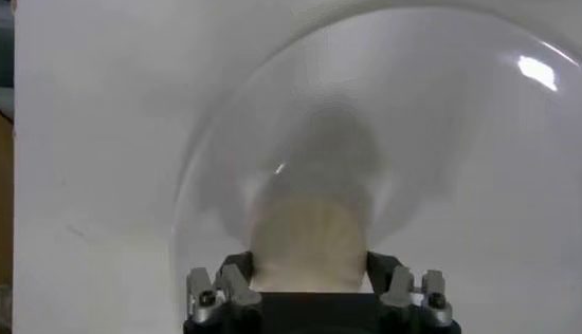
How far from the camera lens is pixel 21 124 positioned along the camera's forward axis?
0.792 ft

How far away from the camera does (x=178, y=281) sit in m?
0.226

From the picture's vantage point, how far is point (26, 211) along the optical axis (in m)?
0.243

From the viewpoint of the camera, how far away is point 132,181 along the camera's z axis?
0.242m

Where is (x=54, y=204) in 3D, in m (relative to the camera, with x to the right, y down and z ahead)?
(-0.167, 0.027, 0.243)

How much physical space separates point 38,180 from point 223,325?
18.9 cm

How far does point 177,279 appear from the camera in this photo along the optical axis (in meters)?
0.226

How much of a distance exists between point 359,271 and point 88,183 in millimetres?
195

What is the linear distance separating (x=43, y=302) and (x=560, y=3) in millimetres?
418

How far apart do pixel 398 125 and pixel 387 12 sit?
7.0 cm

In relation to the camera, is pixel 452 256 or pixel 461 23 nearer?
pixel 461 23

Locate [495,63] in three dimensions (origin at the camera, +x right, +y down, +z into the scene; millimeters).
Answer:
(130, -65, 219)

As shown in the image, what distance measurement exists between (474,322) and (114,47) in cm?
31.6

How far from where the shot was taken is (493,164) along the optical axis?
9.19 inches

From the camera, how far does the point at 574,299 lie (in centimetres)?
23.6

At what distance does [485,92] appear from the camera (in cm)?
22.4

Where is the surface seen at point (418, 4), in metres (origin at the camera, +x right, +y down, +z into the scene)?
(0.087, -0.111, 0.238)

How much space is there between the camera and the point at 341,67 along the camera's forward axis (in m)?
0.221

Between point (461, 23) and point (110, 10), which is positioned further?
point (110, 10)

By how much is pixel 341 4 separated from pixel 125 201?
202 millimetres

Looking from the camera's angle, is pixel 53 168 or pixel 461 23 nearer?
pixel 461 23
